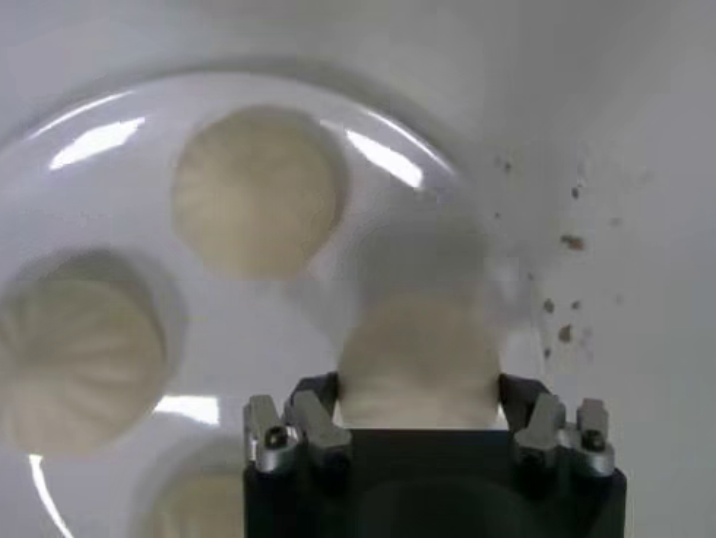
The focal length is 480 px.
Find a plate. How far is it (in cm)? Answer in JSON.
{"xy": [113, 141], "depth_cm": 25.0}
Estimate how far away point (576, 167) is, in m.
0.318
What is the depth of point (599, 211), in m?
0.320
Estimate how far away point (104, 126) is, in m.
0.248
